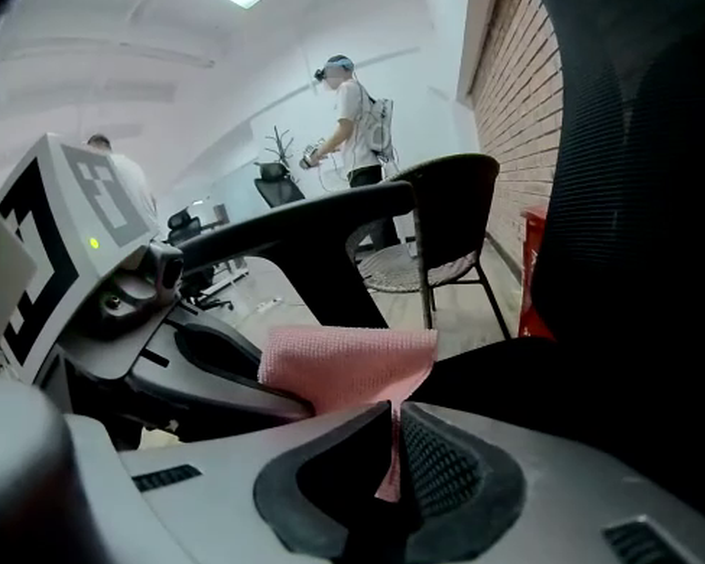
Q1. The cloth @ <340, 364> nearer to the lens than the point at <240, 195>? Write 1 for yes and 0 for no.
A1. 1

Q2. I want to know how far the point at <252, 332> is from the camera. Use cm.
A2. The z-distance from the camera to the point at <252, 332> is 167.8 cm.

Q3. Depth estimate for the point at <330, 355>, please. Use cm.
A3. From where the picture was taken, the point at <330, 355> is about 12.8 cm away.

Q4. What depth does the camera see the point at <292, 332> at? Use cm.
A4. The point at <292, 332> is at a depth of 13.9 cm.

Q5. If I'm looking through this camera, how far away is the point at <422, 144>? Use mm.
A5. From the viewpoint of this photo, the point at <422, 144> is 2101 mm away.

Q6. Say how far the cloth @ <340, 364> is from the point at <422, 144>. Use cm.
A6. Going straight from the cloth @ <340, 364> to the point at <422, 144> covers 262.7 cm.

